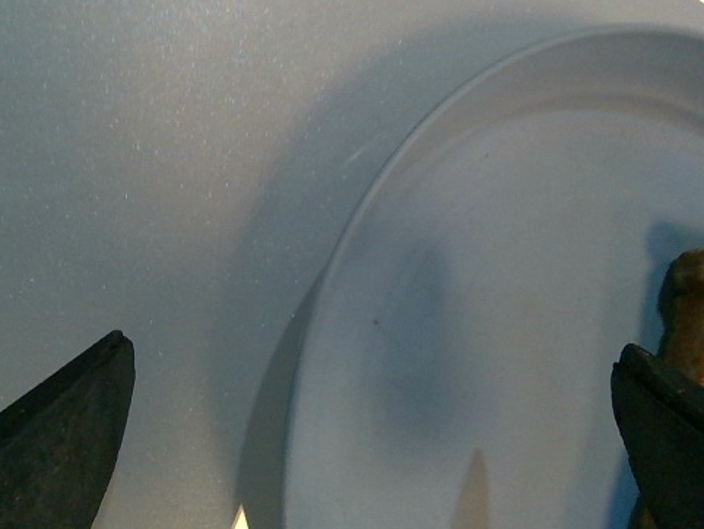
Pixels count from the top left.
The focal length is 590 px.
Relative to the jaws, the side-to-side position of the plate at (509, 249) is 0.041 metres right.
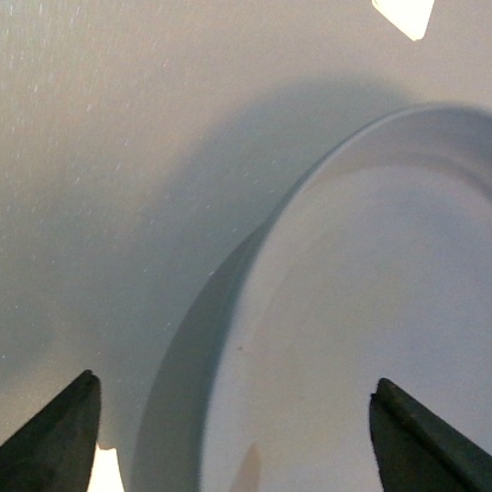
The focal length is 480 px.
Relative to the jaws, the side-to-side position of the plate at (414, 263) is 0.070 metres right.
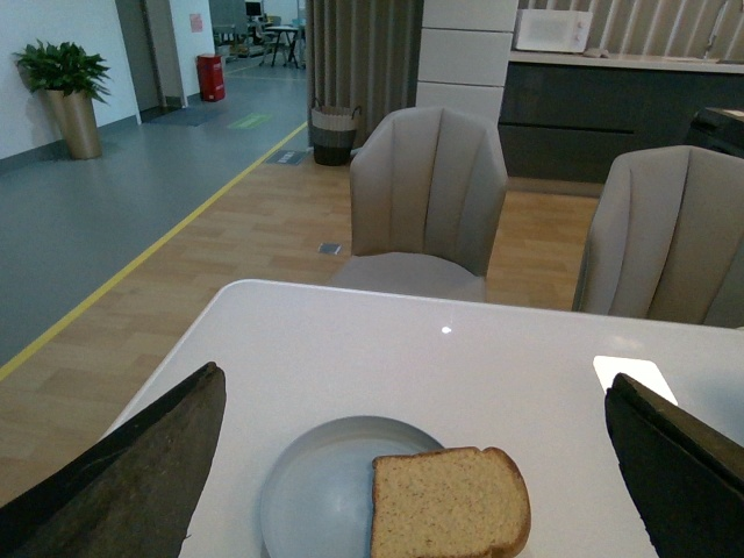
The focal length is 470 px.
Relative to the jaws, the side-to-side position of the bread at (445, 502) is 0.060 metres right.
